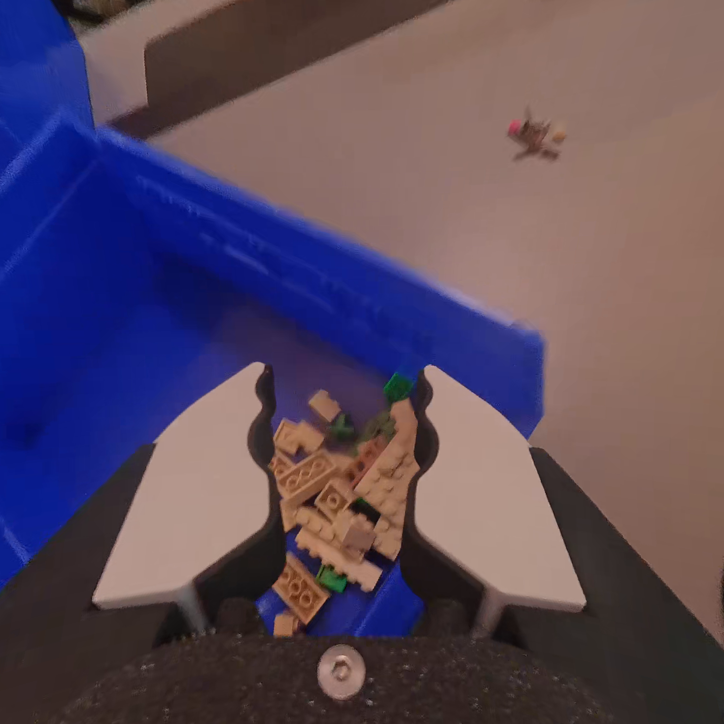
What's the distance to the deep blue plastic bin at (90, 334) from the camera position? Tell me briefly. About 28.4 cm from the camera.
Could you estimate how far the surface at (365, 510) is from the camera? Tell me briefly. Roughly 19.8 cm.
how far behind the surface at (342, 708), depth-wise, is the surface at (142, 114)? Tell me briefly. By about 34.4 cm.
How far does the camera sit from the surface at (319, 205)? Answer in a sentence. I'd estimate 30.0 cm.
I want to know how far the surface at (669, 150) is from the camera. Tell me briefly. 25.4 cm, roughly.
